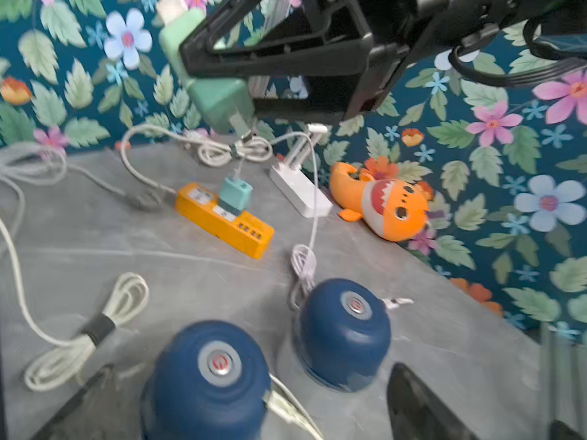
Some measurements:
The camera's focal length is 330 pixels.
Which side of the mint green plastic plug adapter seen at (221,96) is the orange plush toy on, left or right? right
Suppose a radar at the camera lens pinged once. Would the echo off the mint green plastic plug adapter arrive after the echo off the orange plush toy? no
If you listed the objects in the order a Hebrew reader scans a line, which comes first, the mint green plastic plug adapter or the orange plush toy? the orange plush toy
